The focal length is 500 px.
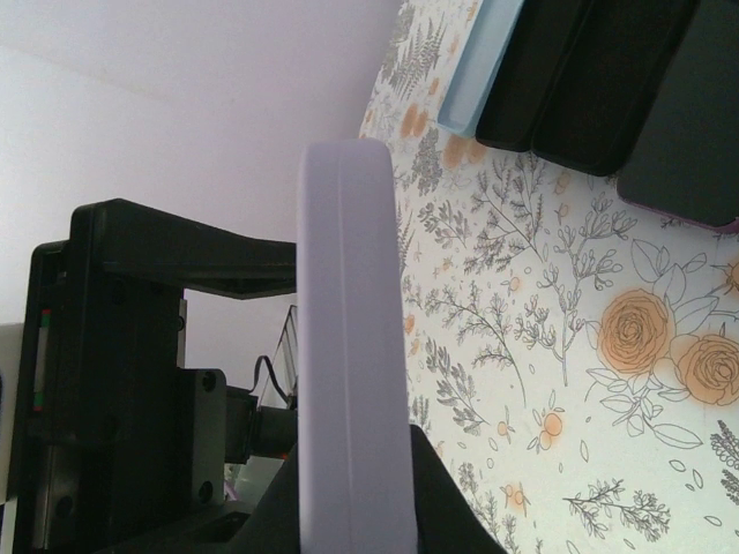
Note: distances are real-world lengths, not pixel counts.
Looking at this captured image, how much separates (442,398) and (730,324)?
20.8 cm

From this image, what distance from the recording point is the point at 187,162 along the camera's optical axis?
77.6 centimetres

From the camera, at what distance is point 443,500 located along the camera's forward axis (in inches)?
2.58

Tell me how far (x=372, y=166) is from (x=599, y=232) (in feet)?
0.72

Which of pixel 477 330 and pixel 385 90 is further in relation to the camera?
pixel 385 90

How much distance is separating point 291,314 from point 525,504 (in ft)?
2.21

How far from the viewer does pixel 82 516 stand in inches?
5.50

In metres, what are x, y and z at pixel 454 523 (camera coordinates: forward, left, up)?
(0.061, -0.010, -0.030)

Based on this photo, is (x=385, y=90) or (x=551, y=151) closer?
(x=551, y=151)

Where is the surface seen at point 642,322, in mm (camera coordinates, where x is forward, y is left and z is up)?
(224, -123, -21)

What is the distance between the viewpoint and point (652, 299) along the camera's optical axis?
0.22 m

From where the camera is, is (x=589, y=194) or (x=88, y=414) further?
(x=589, y=194)

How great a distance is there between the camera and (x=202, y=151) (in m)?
0.78

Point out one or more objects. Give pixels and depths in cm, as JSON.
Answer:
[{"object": "case", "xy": [350, 346], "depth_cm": 6.7}]

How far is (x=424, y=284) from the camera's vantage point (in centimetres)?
43.9

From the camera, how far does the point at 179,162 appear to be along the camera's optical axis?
773mm

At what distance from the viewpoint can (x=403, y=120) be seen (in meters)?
0.58

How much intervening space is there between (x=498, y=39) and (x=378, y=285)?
40.5 cm
